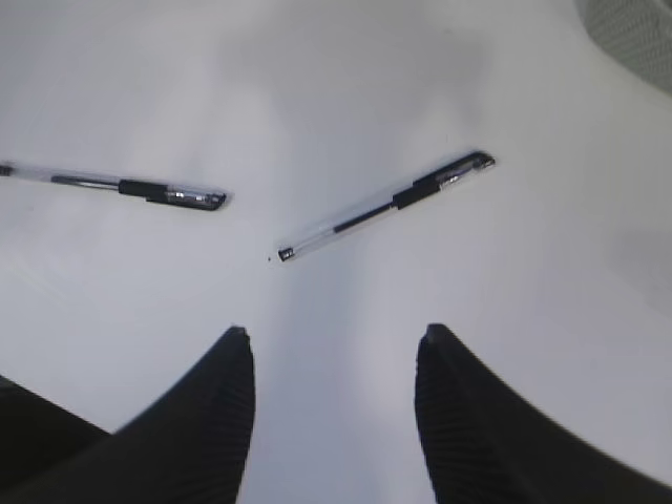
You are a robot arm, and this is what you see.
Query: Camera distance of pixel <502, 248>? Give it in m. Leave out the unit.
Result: 0.336
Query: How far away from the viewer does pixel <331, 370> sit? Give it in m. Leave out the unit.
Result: 0.343
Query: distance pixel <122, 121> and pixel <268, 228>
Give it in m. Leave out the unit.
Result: 0.119
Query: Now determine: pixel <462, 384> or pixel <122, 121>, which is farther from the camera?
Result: pixel <122, 121>
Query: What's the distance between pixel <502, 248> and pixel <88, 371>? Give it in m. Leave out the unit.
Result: 0.287
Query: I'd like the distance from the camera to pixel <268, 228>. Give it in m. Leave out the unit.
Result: 0.341
